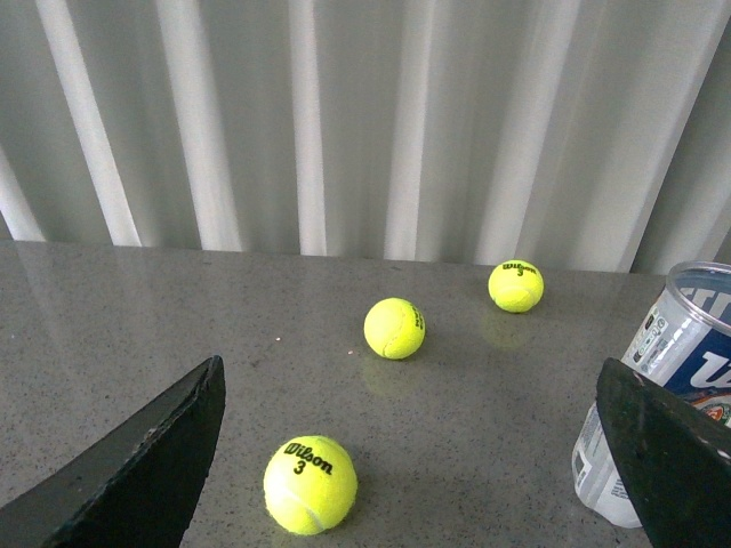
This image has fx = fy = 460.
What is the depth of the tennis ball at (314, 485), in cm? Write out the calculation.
Physical span ~ 6.6 cm
Endpoints: (264, 485), (356, 485)
Span in the image = 356 - 264 = 92 px
Depth = focal length * physical span / span in the image = 460 * 6.6 / 92 = 33.0 cm
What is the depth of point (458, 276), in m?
0.684
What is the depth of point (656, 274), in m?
0.723
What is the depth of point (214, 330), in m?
0.539
